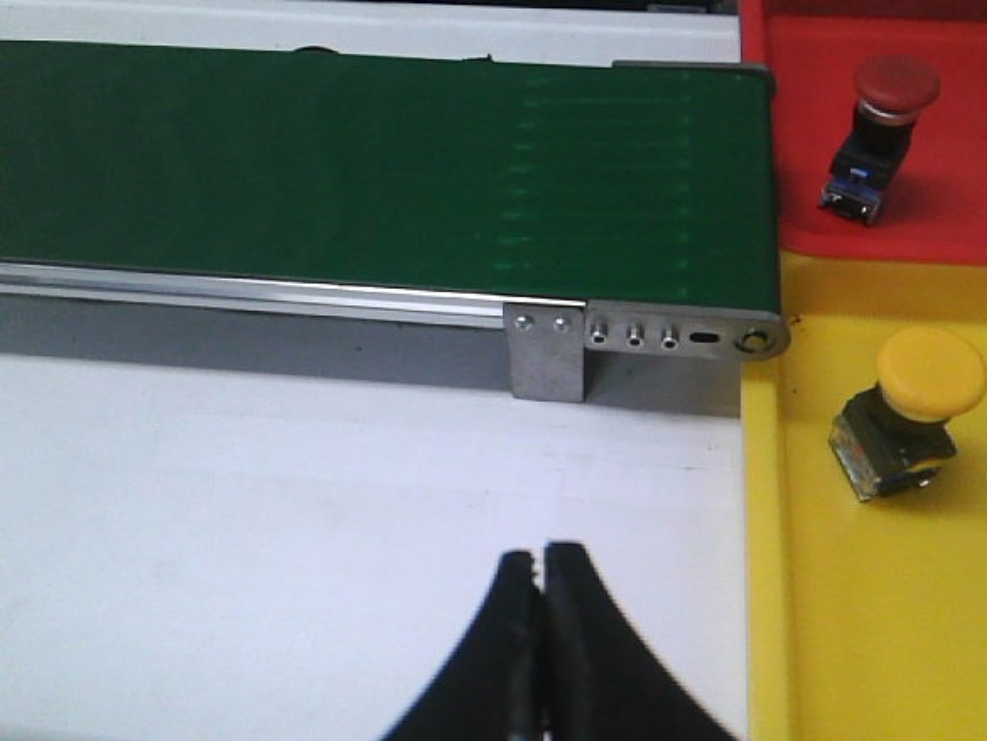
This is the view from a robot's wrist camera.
jaw alignment to the red button at (898, 83) (millimeters; count right and up as positive): (161, 66)
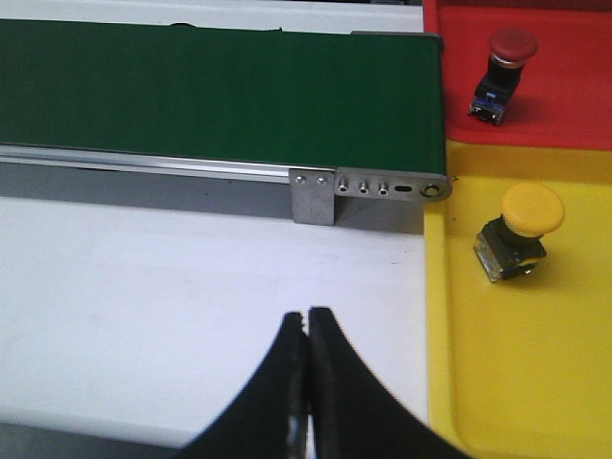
jaw alignment to the red button at (513, 45) (millimeters; use signs: + is right and up): (163, 67)
